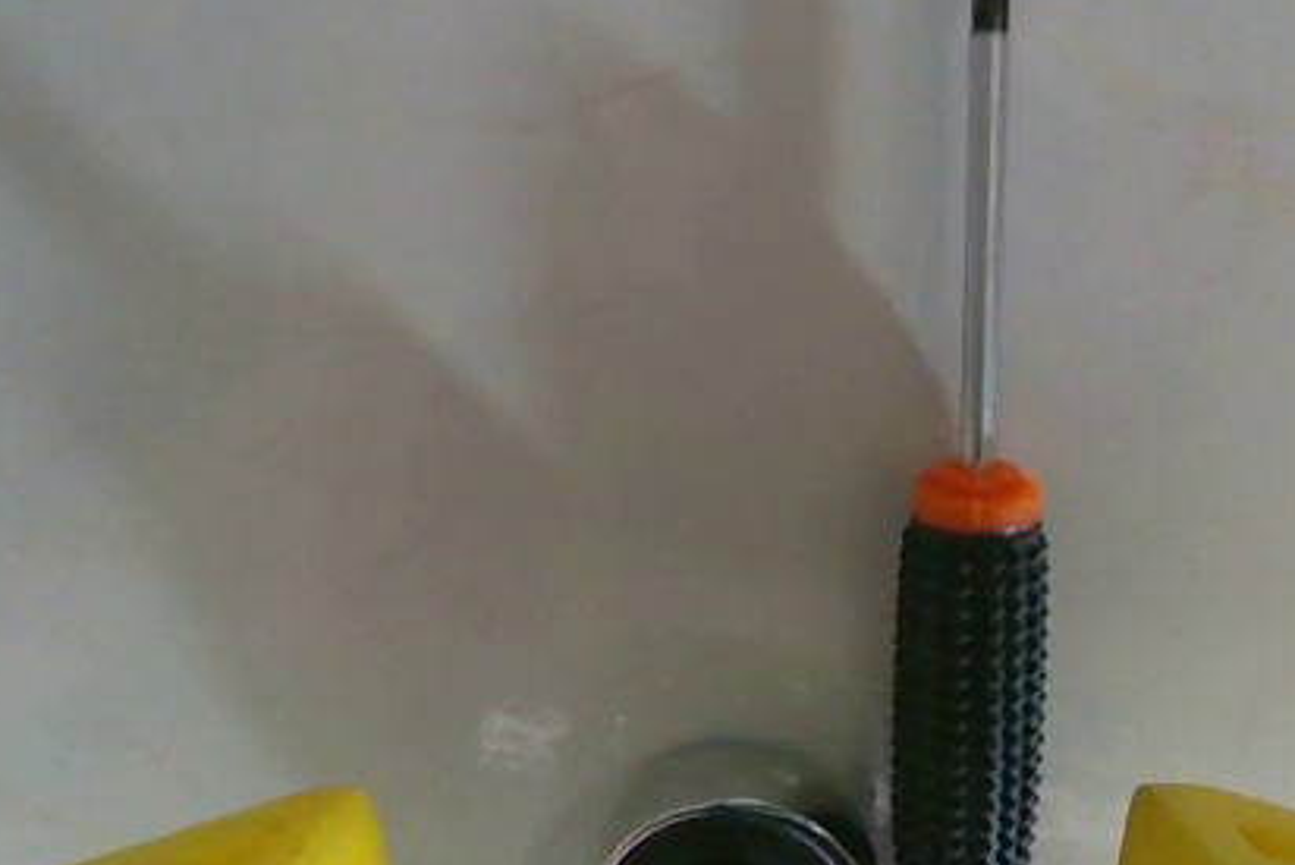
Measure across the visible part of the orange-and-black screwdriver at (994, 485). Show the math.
Real size ≈ 1.0 cm
Opposite edges: (916, 485), (1038, 485)
Apparent size = 1038 - 916 = 122 px
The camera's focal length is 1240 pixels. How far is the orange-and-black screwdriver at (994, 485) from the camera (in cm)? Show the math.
Depth = focal length · real size / apparent size = 1240 · 1.0 / 122 = 10.2 cm
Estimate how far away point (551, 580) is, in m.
0.115
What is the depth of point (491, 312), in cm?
10.9
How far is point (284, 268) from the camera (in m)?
0.109
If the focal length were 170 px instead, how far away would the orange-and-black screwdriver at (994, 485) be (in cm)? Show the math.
Depth = focal length · real size / apparent size = 170 · 1.0 / 122 = 1.4 cm
